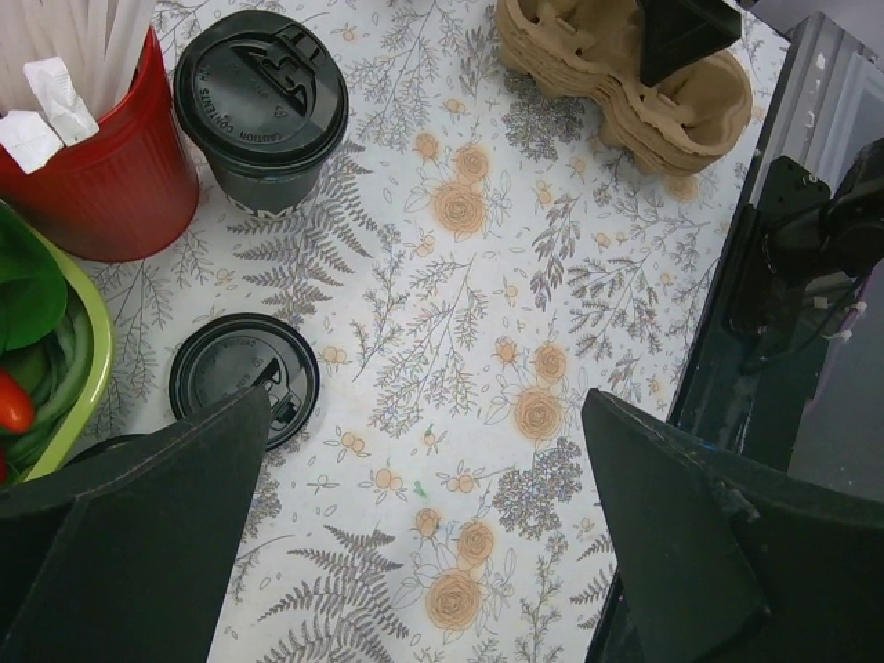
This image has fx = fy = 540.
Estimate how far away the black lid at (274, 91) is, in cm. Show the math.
Real size ≈ 8.5 cm
Opposite edges: (176, 91), (346, 91)
Apparent size = 346 − 176 = 170 px
Depth = focal length × real size / apparent size = 540 × 8.5 / 170 = 27.0 cm
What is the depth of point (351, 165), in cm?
40.8
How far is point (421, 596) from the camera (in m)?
0.372
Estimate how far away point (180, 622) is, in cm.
9.9
